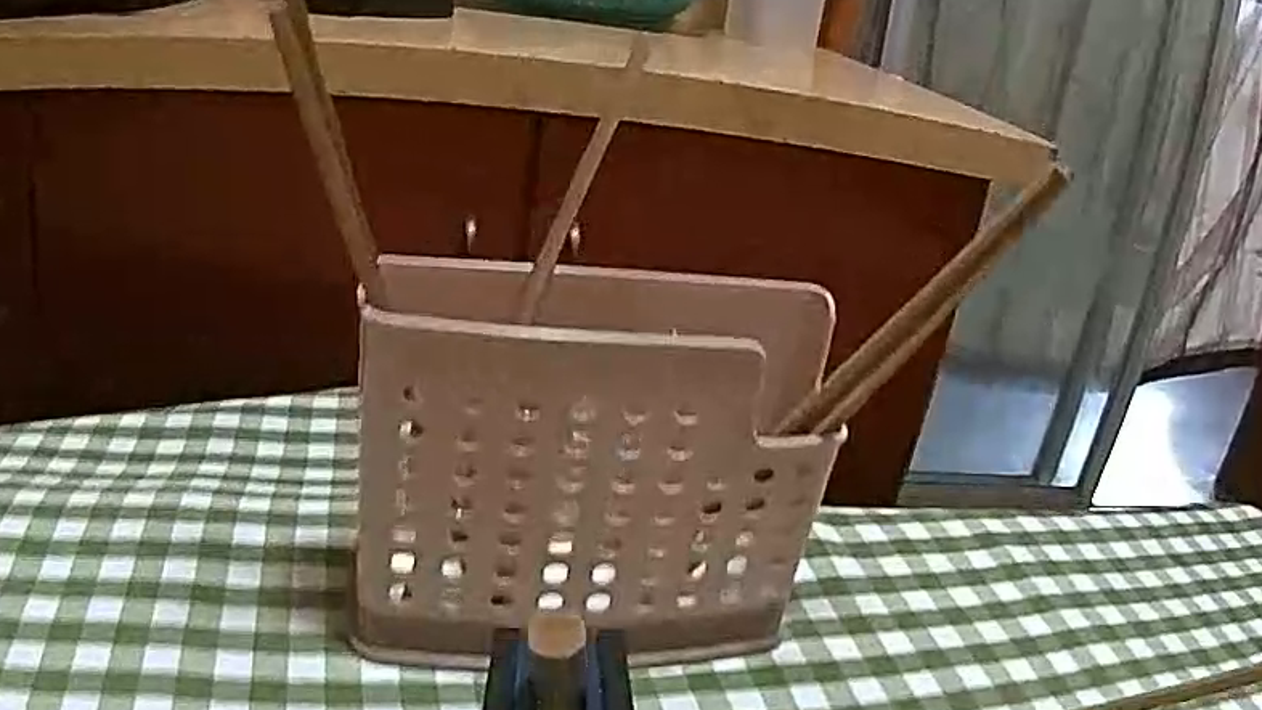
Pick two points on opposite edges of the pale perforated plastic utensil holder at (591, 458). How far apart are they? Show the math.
Actual size ≈ 17.7 cm
Edge pixels: (360, 458), (829, 472)
Size in pixels = √((829 − 360)² + (472 − 458)²) = 469 px
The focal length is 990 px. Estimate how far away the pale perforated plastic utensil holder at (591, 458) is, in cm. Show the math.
Depth = focal length × actual size ÷ size in pixels = 990 × 17.7 ÷ 469 = 37.4 cm
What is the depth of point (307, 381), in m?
0.73
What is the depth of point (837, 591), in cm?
46.1
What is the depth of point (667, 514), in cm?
36.6
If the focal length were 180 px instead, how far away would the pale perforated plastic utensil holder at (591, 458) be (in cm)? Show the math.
Depth = focal length × actual size ÷ size in pixels = 180 × 17.7 ÷ 469 = 6.8 cm
